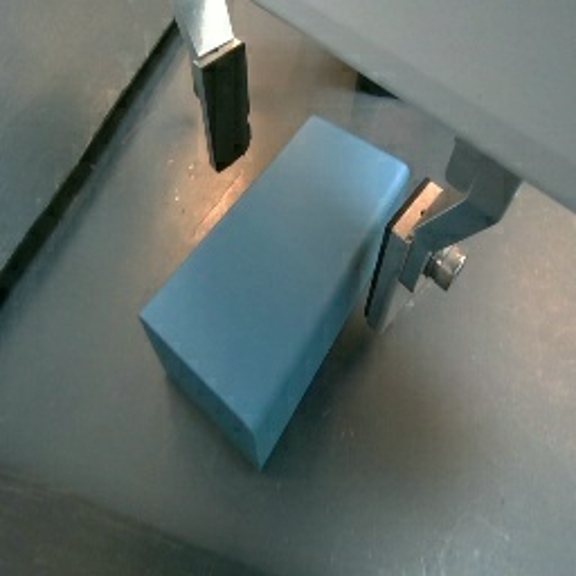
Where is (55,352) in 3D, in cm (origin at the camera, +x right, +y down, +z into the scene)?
(-9.2, 2.0, 14.2)

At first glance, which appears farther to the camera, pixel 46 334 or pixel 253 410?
pixel 46 334

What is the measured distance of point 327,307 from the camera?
11.3 cm

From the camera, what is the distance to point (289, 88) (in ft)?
0.738

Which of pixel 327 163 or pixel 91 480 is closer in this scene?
pixel 91 480

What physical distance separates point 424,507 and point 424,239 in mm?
65

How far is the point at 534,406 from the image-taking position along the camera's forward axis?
12.7 cm

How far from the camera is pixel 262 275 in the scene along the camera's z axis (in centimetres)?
11.8

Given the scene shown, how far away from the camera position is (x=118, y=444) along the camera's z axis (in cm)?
12.4

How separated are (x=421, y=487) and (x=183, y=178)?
0.155m

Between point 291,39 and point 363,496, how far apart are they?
0.235 metres

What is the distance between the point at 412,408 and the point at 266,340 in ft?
0.198

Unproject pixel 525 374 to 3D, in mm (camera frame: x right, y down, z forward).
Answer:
(93, 25, 132)

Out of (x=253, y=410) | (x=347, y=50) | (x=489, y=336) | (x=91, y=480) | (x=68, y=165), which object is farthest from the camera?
(x=68, y=165)

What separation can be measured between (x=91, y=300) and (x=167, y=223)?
44mm

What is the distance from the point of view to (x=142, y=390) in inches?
5.25

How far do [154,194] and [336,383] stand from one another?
12.0 cm

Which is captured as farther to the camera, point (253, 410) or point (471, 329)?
point (471, 329)

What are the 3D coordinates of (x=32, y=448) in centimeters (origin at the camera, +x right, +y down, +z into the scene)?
(-8.9, 4.3, 12.4)

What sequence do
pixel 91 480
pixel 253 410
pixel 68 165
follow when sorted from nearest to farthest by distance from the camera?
pixel 253 410 → pixel 91 480 → pixel 68 165

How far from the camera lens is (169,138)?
20.5 cm

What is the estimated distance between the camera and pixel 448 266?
0.106 m

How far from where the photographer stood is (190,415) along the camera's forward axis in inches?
5.06
